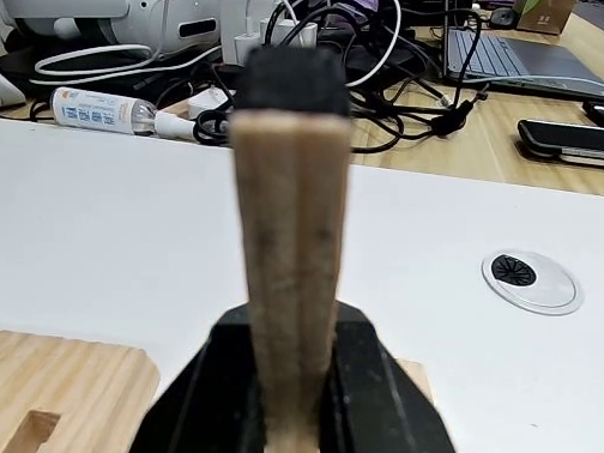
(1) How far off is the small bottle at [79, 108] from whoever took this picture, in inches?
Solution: 14 in, roughly.
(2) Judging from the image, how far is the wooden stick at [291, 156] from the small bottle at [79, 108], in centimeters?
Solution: It comes to 41 cm.
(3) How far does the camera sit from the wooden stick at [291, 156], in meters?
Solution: It's 0.04 m away.
